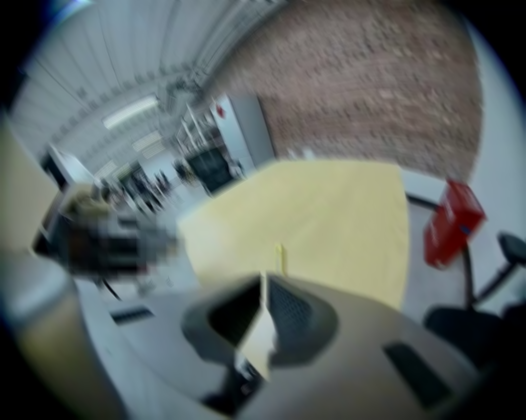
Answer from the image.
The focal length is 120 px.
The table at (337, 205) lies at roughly 23.7 cm from the camera.
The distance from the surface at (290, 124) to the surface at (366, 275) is 186.1 cm.
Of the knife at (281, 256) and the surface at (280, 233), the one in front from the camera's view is the knife at (281, 256).
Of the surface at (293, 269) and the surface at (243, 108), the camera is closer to the surface at (293, 269).
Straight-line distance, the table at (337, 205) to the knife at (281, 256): 15.7 cm.
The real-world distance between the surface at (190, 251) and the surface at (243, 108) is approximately 181.0 cm.
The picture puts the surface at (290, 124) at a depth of 147.6 cm.
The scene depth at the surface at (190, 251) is 26.2 cm.
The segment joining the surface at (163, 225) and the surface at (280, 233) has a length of 315.2 cm.
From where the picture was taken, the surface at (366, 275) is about 12.1 cm away.
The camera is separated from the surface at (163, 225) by 234.0 cm.
